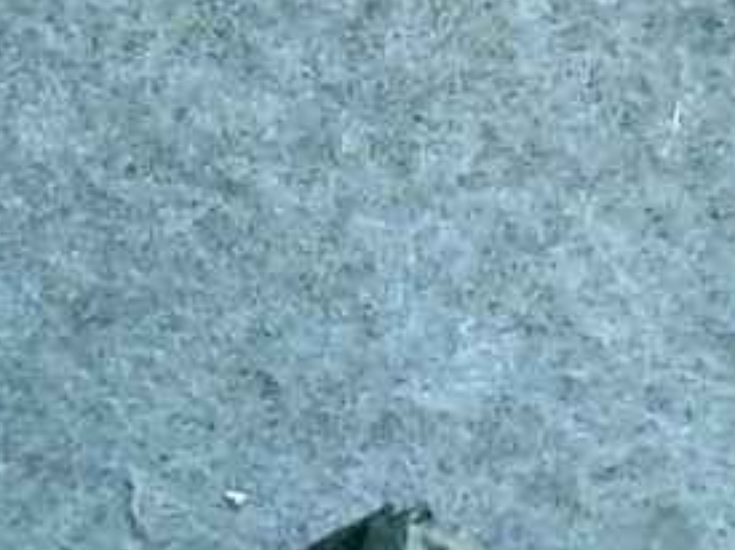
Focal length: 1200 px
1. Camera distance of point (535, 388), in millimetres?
From the viewpoint of this photo, point (535, 388) is 159 mm away.
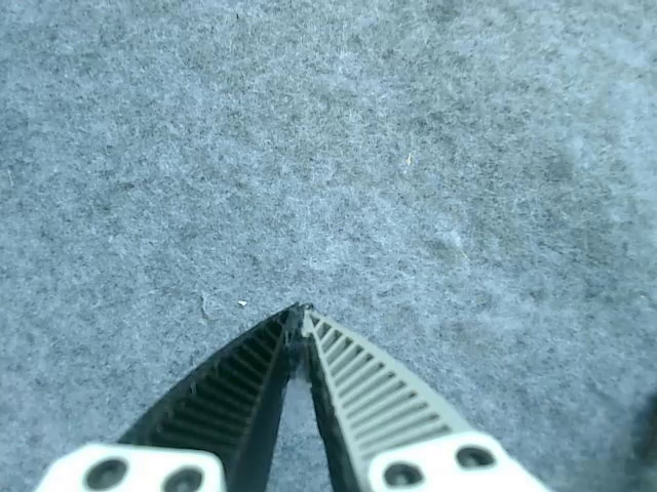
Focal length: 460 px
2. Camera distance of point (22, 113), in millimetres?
From the viewpoint of this photo, point (22, 113) is 179 mm away.
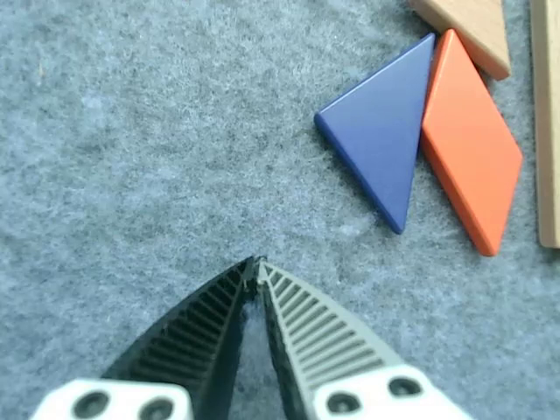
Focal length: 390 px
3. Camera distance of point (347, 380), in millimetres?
From the viewpoint of this photo, point (347, 380) is 74 mm away.
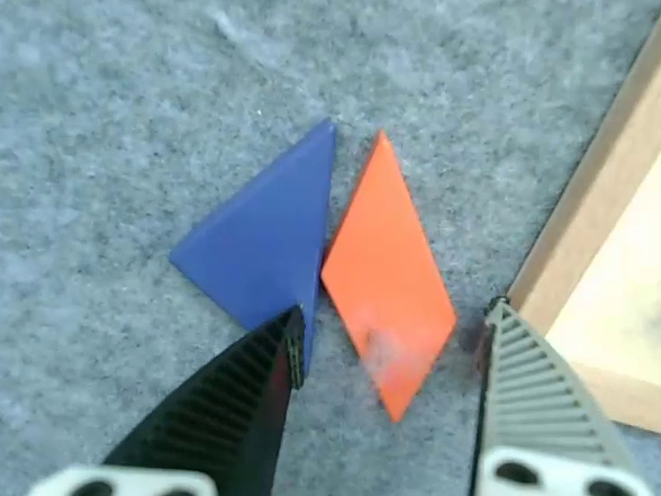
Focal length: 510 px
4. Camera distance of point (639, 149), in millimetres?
From the viewpoint of this photo, point (639, 149) is 103 mm away.
